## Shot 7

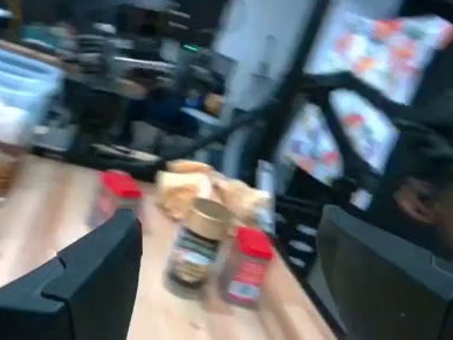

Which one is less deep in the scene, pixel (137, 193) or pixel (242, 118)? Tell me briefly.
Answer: Should be pixel (137, 193).
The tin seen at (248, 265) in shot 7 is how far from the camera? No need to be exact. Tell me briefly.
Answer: 48 cm from the camera.
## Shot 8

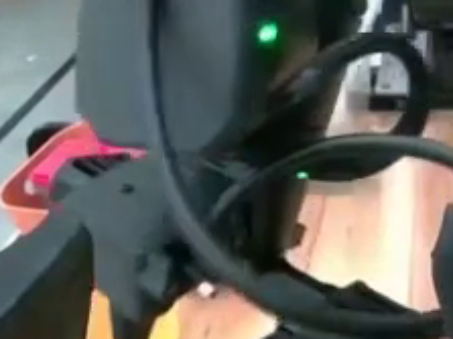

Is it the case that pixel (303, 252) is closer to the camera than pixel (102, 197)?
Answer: no
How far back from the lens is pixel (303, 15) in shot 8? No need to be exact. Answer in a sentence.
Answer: The depth is 21 cm.
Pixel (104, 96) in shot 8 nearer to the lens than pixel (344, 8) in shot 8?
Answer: yes
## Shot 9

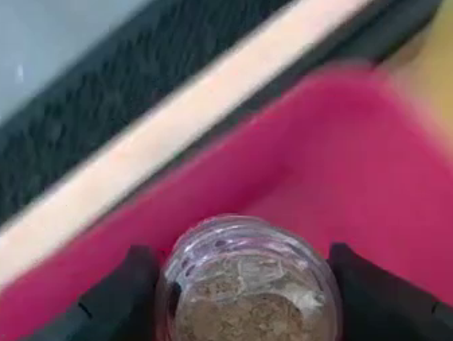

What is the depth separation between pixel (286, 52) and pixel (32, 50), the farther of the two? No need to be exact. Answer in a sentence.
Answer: Depth difference is 99 cm.
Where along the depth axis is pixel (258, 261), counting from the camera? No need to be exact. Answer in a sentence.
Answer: I'd estimate 8 cm.
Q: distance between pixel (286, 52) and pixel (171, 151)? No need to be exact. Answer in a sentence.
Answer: My estimate is 7 cm.
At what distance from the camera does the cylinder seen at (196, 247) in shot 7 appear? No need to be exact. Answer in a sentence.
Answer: Its depth is about 45 cm.
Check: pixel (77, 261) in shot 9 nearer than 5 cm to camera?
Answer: no
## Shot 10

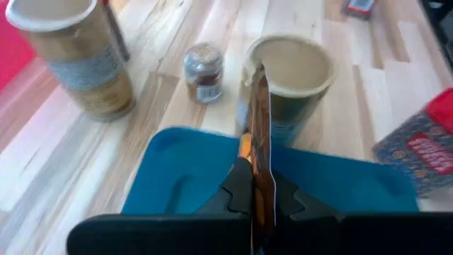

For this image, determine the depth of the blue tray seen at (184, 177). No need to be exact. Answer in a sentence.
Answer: Its depth is about 21 cm.
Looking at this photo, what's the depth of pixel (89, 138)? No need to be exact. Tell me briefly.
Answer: Roughly 24 cm from the viewpoint.
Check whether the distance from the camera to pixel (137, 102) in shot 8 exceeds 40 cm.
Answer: no
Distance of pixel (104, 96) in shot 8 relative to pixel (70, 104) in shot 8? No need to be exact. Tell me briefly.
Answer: roughly 292 cm
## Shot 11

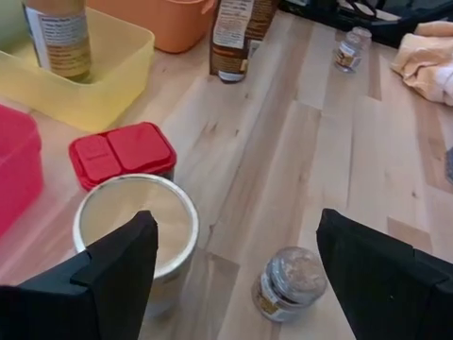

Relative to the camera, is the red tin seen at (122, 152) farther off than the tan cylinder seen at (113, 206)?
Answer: yes
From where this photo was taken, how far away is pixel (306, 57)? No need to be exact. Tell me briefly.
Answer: Somewhere near 53 cm.
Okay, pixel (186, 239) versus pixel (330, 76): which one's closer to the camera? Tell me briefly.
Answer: Should be pixel (186, 239).
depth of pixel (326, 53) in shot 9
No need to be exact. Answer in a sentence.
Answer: The camera is 19 cm from pixel (326, 53) in shot 9.
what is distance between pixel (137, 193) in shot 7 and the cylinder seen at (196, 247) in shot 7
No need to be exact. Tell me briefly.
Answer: 12 cm or so.
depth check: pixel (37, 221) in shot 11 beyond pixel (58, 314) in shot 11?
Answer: yes
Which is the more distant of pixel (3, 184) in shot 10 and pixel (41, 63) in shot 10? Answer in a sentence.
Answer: It would be pixel (41, 63) in shot 10.
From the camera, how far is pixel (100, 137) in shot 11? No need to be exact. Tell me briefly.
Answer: Maybe 21 cm.
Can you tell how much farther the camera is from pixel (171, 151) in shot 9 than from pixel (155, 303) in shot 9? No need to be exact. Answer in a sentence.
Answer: It's 10 cm deeper.
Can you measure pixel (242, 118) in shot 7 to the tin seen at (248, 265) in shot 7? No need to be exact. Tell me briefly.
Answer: Somewhere around 40 cm.
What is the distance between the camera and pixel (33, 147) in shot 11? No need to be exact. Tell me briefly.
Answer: Approximately 22 cm.
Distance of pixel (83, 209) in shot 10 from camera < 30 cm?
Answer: yes
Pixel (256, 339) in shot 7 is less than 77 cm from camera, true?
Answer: yes
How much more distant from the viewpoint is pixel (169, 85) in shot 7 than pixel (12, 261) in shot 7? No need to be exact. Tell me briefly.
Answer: Close to 11 cm.
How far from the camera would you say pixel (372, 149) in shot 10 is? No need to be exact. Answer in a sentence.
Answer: That's 27 cm.
